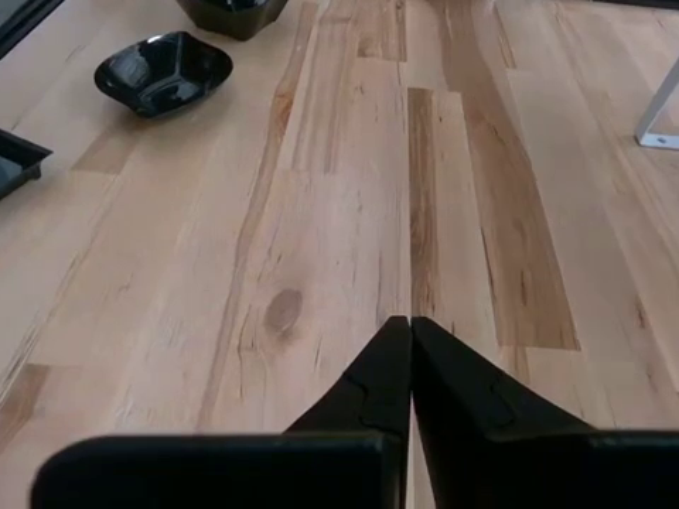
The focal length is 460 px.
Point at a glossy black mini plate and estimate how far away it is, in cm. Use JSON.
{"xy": [161, 75], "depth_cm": 34.1}
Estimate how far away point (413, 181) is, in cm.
30.5
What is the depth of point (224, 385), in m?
0.208
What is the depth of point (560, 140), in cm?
34.9
